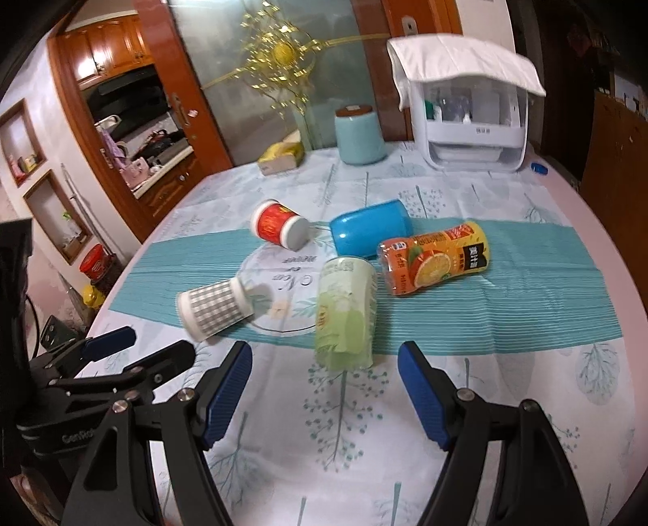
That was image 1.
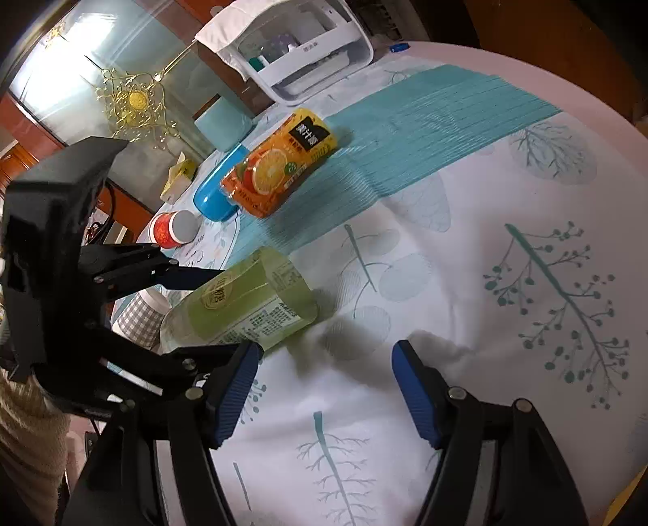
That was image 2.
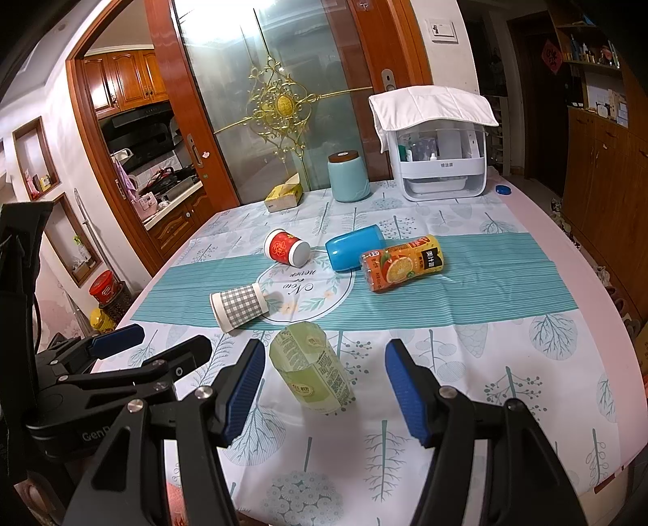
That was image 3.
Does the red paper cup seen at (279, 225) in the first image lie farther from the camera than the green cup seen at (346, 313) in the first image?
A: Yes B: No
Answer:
A
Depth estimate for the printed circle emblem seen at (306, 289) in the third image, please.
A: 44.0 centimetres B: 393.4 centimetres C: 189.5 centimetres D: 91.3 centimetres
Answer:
A
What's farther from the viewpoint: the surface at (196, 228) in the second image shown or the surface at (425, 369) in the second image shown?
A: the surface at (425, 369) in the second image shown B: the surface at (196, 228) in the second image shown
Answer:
B
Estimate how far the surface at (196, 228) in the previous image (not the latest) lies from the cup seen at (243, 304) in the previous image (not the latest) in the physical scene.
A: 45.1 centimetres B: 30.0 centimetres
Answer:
B
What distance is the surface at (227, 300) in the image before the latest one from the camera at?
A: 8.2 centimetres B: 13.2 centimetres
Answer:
B
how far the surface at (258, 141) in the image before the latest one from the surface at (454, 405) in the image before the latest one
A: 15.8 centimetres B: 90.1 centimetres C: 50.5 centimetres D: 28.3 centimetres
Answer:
C
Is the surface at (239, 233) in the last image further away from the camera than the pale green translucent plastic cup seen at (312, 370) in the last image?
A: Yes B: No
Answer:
A
